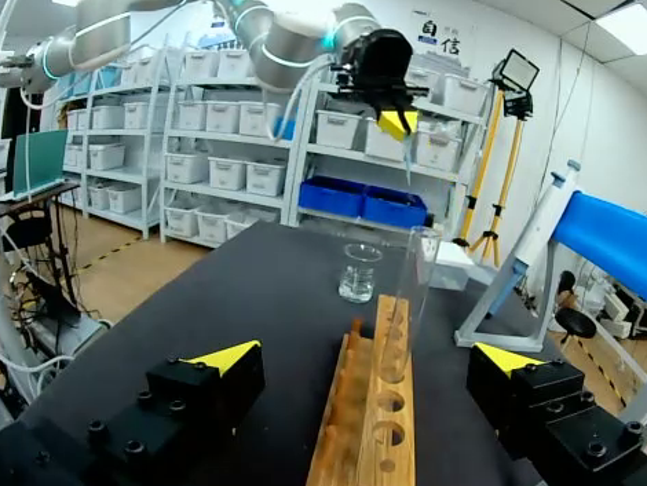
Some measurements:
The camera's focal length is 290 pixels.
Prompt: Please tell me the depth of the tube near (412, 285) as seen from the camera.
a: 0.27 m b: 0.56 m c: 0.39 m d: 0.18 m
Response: d

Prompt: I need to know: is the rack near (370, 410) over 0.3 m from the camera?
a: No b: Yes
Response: a

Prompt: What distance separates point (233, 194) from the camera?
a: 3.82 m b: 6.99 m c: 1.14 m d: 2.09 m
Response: d

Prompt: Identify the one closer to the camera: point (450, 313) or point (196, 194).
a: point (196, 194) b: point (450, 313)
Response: b

